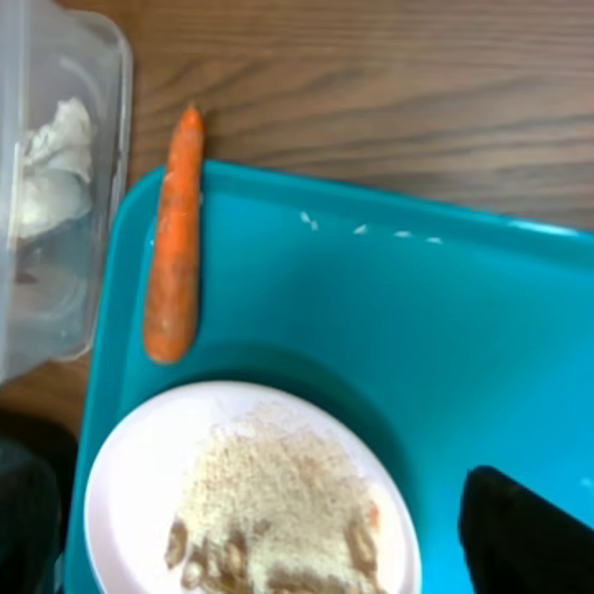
Please report the left/right offset of the white plate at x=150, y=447 from the gripper.
[A] left by 6.1cm
[B] right by 6.1cm
Answer: A
fingertips—the carrot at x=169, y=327 distance?
[A] 8.8cm
[B] 2.1cm
[C] 4.3cm
[D] 18.0cm
Answer: D
How much does the wrist need to advance for the fingertips to be even with the white plate?
[A] 16.6cm
[B] 43.8cm
[C] 26.9cm
[D] 71.2cm
Answer: A
